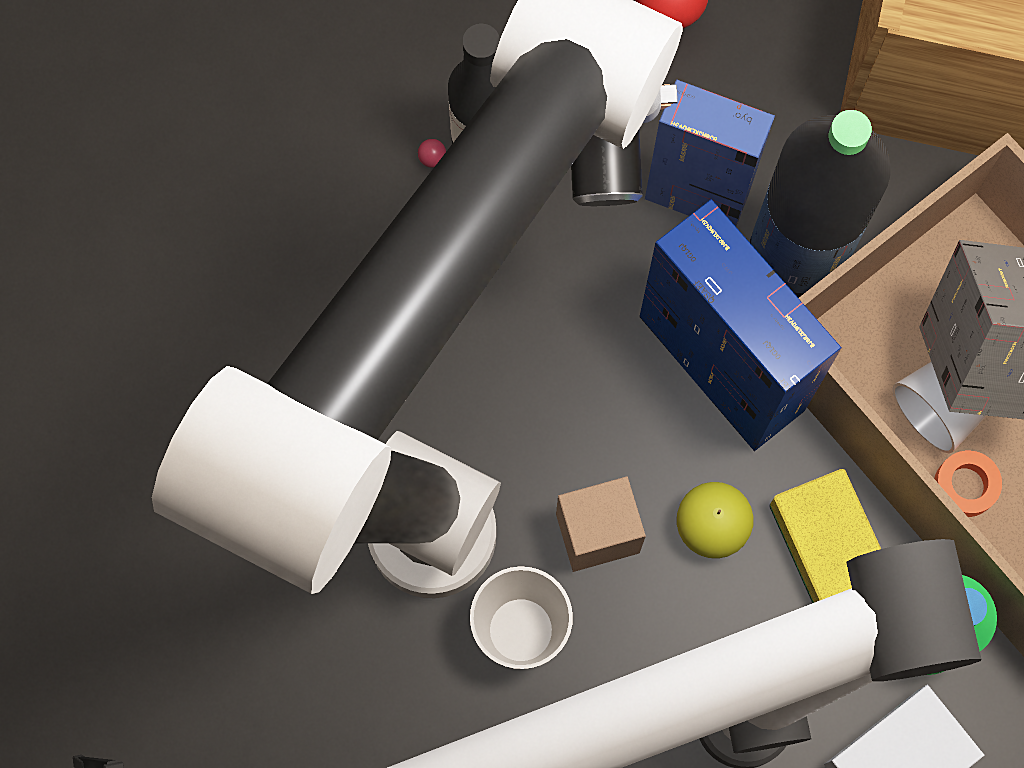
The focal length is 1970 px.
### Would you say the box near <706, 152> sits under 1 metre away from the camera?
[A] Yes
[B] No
B

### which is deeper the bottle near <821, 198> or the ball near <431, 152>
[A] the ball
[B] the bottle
A

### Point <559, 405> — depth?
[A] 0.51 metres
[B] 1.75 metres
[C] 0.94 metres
B

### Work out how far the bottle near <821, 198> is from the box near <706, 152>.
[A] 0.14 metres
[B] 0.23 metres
A

